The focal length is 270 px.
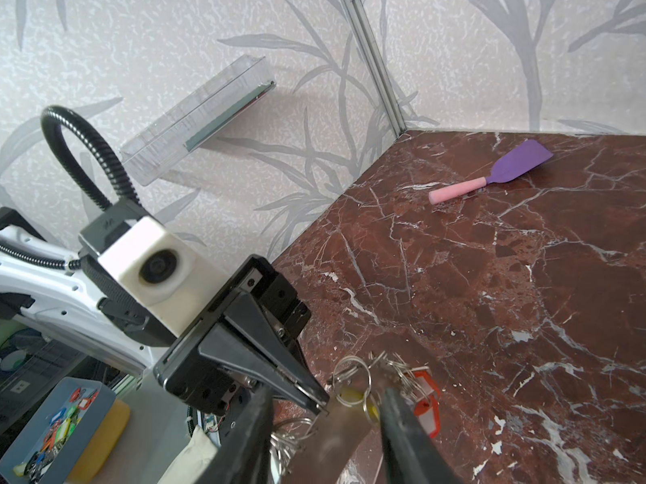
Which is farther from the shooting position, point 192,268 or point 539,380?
point 539,380

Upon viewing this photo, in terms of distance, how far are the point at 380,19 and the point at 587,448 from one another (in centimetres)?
83.9

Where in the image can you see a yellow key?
(354, 395)

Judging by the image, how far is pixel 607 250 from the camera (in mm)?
347

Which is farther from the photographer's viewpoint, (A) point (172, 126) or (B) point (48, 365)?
(B) point (48, 365)

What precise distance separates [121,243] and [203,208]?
636 mm

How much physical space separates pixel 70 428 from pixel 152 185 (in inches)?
20.89

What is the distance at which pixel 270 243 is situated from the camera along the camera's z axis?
32.92 inches

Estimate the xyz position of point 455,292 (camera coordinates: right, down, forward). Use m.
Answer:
(0.203, 0.072, 0.417)

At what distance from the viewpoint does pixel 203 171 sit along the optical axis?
692mm

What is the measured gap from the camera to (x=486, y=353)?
343mm

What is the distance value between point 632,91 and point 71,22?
967 mm

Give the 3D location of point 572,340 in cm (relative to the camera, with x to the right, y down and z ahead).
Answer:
(28.3, 10.4, 30.8)

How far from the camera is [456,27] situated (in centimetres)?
56.3

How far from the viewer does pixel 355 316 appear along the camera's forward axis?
48.9cm

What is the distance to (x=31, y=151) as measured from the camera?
0.541 meters

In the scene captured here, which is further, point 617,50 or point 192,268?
point 617,50

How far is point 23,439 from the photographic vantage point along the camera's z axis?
62.6 cm
